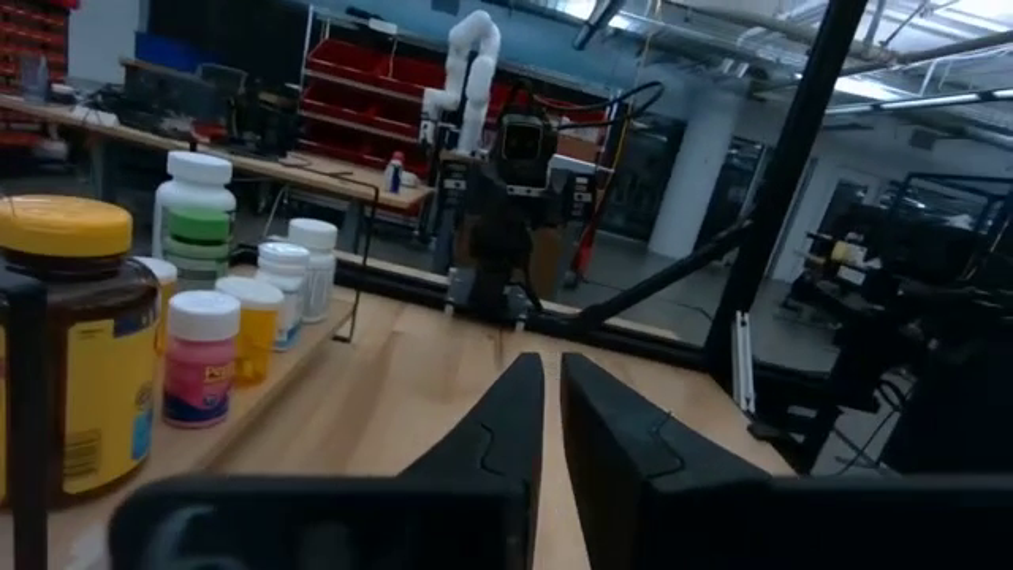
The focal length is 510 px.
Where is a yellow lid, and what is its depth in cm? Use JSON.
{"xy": [60, 227], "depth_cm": 21.1}
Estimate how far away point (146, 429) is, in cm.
26.7
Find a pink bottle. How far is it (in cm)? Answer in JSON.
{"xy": [201, 309], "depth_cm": 29.6}
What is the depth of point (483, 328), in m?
0.74
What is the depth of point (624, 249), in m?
4.88
